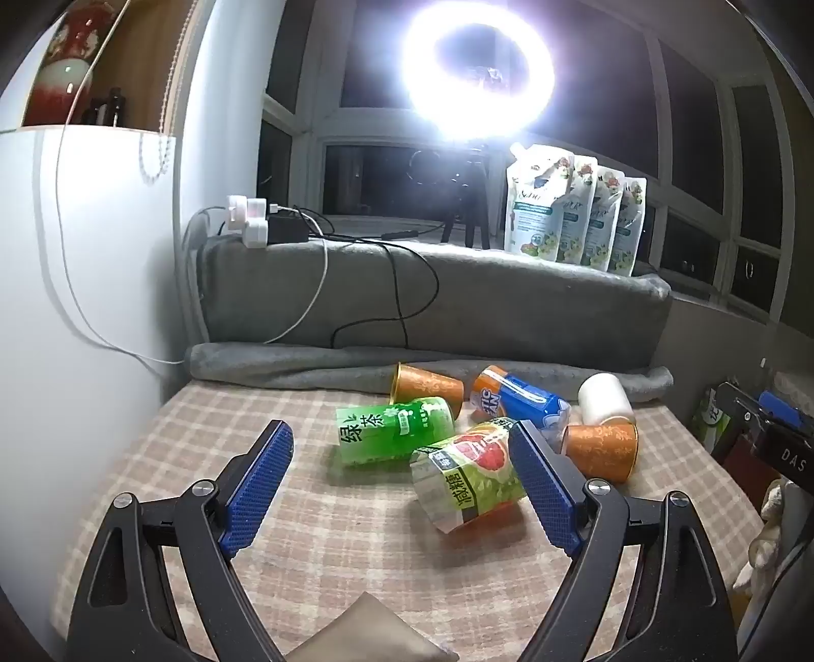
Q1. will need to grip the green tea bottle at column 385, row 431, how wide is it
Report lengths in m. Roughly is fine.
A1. 0.05 m.

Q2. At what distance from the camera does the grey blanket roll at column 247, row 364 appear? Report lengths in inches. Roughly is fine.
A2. 16 in.

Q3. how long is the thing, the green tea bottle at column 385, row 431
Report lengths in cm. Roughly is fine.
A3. 11 cm.

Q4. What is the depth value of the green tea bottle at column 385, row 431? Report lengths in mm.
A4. 294 mm.

